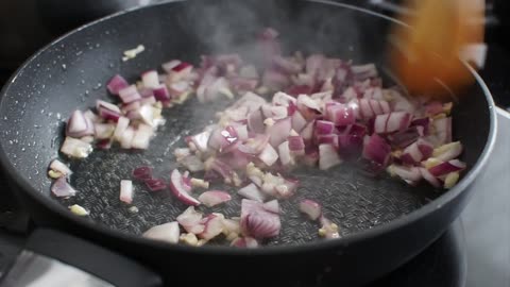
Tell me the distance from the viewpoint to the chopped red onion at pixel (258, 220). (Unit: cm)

41.1 centimeters

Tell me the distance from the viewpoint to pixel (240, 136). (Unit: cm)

47.5 centimeters

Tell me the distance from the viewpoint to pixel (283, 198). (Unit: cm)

44.1 centimeters

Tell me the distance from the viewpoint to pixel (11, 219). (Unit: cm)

43.7 centimeters

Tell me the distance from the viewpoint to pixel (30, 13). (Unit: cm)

51.0 centimeters

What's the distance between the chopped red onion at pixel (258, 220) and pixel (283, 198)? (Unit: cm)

3.4 centimeters

